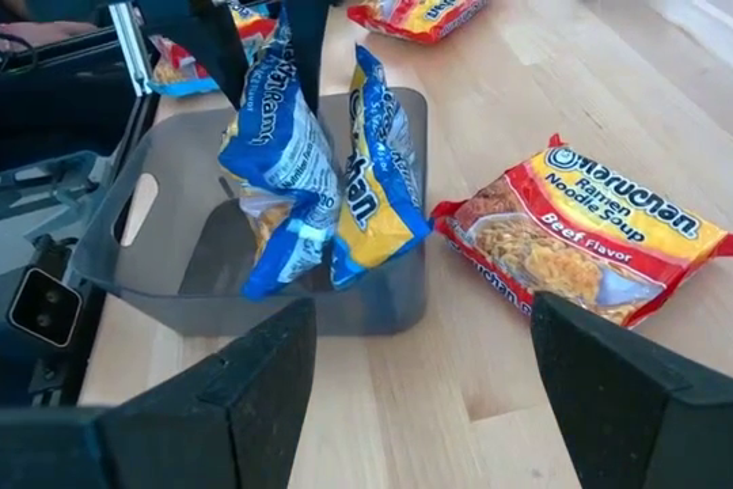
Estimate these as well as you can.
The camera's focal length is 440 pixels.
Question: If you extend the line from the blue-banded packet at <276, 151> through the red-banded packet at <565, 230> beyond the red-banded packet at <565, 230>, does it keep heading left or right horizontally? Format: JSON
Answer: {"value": "right"}

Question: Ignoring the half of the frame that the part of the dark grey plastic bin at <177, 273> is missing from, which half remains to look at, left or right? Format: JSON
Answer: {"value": "left"}

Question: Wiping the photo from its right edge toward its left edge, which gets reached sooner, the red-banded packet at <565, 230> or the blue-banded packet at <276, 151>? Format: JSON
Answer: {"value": "the red-banded packet"}

